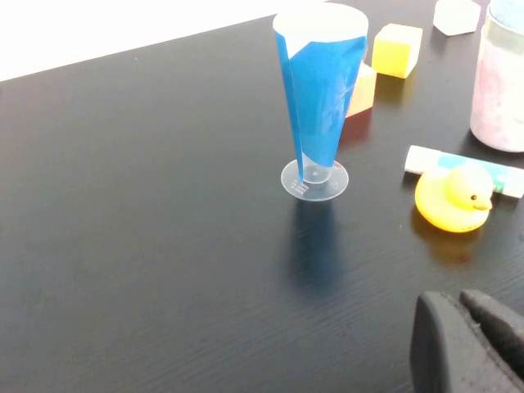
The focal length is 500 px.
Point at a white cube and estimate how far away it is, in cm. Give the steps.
Location: (457, 16)
Endpoints: (434, 18), (478, 18)
Apparent size = 478 - 434 = 44 px
True size ≈ 4.7 cm
Distance from the camera = focal length * true size / apparent size = 500 * 4.7 / 44 = 53.4 cm
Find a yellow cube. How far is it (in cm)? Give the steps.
Location: (397, 42)
Endpoints: (373, 46), (417, 54)
Apparent size = sqrt((417 - 373)^2 + (54 - 46)^2) = 45 px
True size ≈ 4.6 cm
Distance from the camera = focal length * true size / apparent size = 500 * 4.6 / 45 = 51.1 cm
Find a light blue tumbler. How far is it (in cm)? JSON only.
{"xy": [321, 37], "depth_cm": 28.6}
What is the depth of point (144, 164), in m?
0.42
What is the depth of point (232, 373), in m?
0.27
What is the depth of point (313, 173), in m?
0.37
